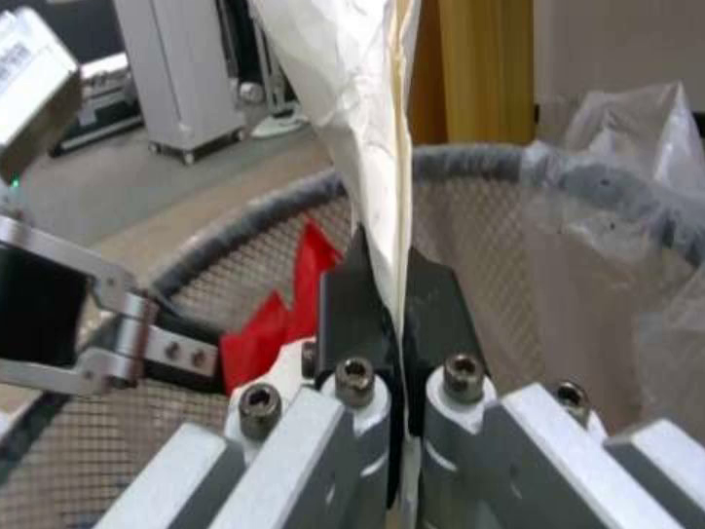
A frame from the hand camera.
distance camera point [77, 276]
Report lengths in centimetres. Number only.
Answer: 17.4
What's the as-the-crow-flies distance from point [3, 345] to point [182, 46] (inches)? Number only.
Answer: 85.6
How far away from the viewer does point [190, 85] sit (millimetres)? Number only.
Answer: 2145
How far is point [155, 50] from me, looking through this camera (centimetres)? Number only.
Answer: 209.6
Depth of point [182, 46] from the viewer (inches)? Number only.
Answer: 82.5
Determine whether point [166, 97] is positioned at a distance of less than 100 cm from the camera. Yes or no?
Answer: No.
